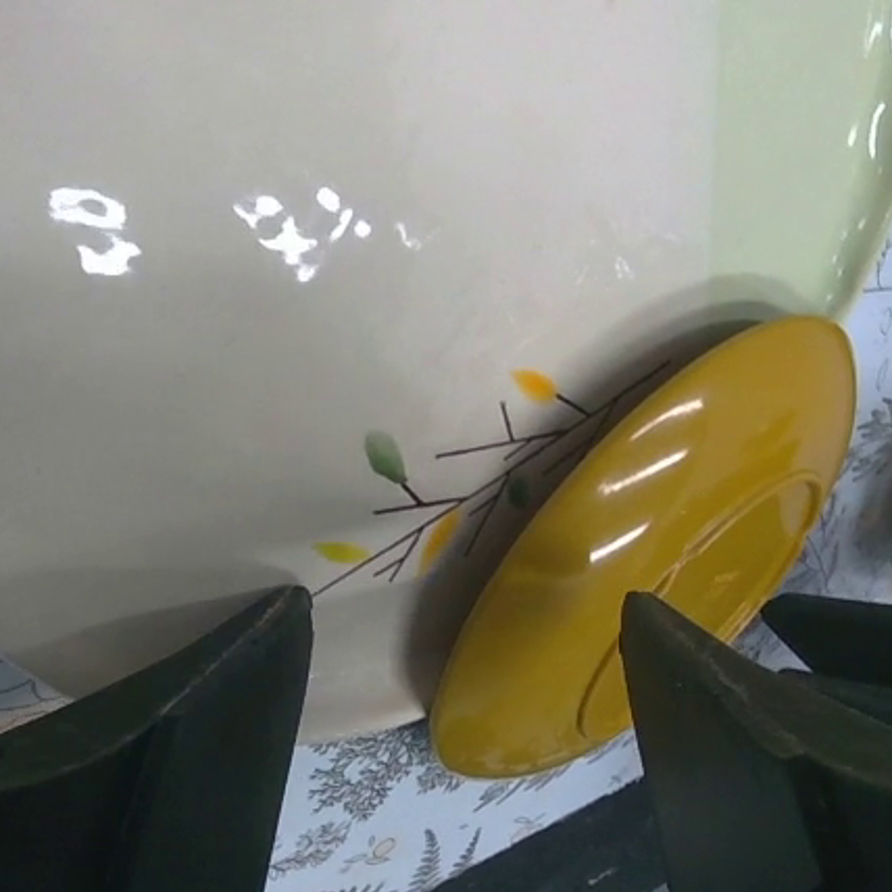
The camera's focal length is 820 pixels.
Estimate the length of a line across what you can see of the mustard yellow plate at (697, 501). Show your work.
True span ≈ 13.9 cm
Edges: (459, 771), (846, 340)
Span in pixels = √((846 - 459)² + (771 - 340)²) = 579 px
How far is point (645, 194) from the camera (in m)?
0.149
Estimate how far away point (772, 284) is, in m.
0.190
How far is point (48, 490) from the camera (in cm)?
11.0
